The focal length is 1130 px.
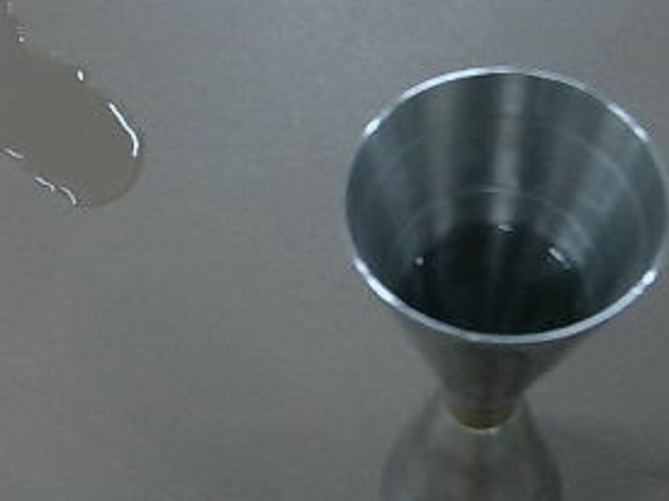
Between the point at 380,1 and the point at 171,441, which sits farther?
the point at 380,1

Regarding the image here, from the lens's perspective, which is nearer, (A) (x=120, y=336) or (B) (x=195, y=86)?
(A) (x=120, y=336)

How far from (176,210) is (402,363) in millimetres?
77

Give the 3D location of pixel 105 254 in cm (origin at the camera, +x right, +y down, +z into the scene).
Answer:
(-6.0, 0.1, 30.0)

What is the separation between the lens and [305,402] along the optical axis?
27.3cm

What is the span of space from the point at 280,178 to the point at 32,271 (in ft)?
0.230

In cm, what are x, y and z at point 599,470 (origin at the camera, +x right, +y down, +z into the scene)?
(6.1, 5.1, 25.9)

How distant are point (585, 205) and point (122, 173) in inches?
6.66

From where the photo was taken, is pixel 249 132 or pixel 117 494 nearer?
pixel 117 494

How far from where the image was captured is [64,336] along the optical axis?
288mm

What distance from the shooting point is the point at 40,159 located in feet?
1.048

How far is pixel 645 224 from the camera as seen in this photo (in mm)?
163

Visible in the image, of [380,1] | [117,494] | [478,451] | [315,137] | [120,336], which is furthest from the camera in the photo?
[380,1]

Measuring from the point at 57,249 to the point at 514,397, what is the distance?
0.504ft

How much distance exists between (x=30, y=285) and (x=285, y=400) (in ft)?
0.249

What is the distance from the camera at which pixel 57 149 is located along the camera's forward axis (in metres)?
0.321

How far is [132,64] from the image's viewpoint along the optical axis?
1.105 ft

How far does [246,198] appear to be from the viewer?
1.010 ft

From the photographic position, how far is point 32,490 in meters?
0.265

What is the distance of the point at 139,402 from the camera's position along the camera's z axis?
0.906ft

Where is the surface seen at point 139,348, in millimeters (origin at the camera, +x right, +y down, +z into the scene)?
(-49, 25, 284)

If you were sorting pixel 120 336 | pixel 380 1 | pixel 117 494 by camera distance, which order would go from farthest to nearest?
pixel 380 1 > pixel 120 336 > pixel 117 494

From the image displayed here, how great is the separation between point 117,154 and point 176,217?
1.13 inches
